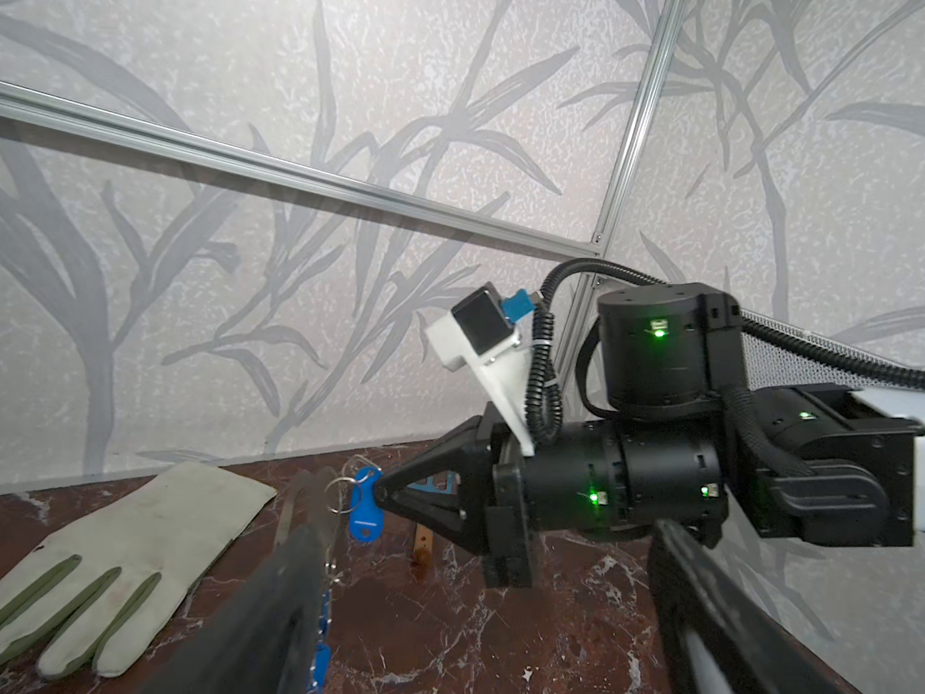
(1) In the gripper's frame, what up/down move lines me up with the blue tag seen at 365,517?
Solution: down: 0.161 metres
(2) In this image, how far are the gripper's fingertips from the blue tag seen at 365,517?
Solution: 0.224 metres
